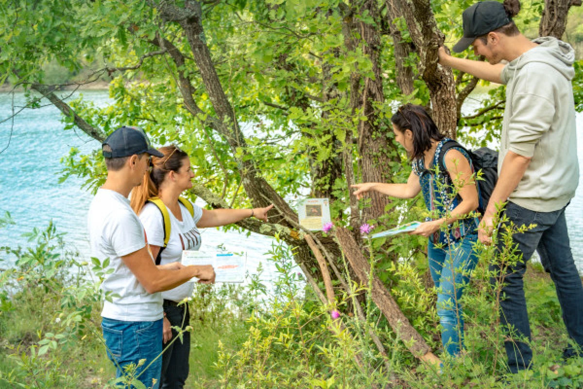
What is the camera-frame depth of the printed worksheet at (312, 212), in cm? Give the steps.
Opposite edges: (315, 198), (315, 231)
Physical span across the line of sight ≈ 21.5 cm
Span in the image = 231 - 198 = 33 px
Focal length ≈ 540 px
Distance = focal length · physical span / span in the image = 540 · 21.5 / 33 = 351.8 cm
